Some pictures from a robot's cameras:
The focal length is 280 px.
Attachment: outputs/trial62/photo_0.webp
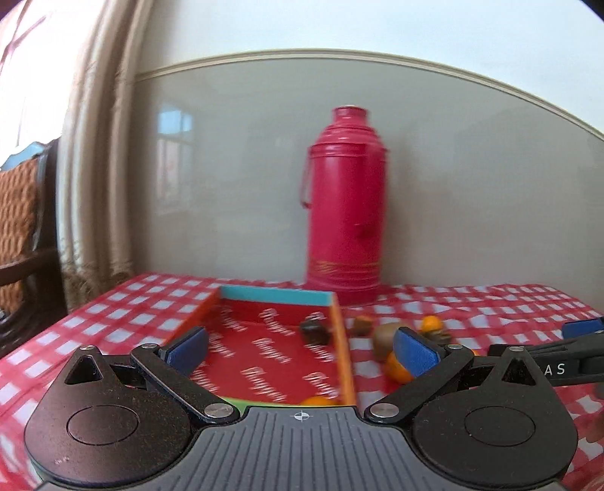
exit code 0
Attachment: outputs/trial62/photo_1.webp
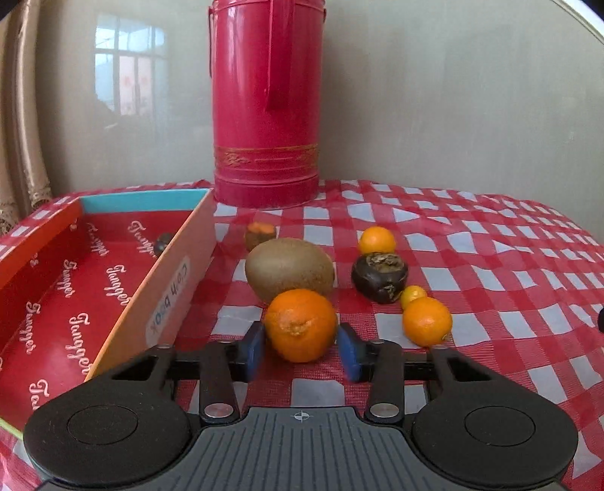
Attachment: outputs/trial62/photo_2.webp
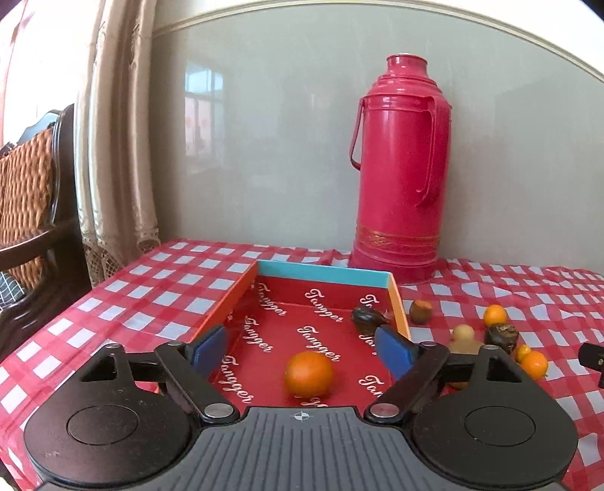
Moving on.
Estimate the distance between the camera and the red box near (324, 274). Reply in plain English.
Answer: 34.3cm.
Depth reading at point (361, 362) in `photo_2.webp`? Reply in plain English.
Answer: Approximately 26.5cm.
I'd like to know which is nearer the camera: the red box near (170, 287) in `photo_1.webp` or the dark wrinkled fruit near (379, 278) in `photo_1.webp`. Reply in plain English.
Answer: Should be the red box.
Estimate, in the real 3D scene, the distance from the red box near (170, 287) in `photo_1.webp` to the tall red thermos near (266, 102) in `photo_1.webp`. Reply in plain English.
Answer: approx 22.3cm
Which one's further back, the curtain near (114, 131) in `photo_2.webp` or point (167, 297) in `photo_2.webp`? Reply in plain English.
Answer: The curtain near (114, 131) in `photo_2.webp` is the farther one.
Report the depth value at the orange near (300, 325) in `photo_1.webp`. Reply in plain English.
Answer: Roughly 14.1cm.
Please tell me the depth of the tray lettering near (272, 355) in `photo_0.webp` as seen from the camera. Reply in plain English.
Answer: Around 33.3cm.
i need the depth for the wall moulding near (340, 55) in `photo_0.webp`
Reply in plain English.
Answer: Looks like 53.7cm.
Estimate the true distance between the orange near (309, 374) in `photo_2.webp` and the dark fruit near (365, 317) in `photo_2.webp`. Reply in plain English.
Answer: Approximately 10.7cm.
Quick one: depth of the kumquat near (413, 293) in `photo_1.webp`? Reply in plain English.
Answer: I'd say 18.6cm.
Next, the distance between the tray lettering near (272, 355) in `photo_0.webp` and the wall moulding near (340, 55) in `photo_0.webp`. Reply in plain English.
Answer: 65.0cm
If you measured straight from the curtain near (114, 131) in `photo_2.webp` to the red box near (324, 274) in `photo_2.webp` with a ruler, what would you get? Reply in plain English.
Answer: Roughly 55.2cm.
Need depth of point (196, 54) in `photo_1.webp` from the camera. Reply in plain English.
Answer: Somewhere near 36.1cm.
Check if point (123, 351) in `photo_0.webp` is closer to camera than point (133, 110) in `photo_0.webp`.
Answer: yes
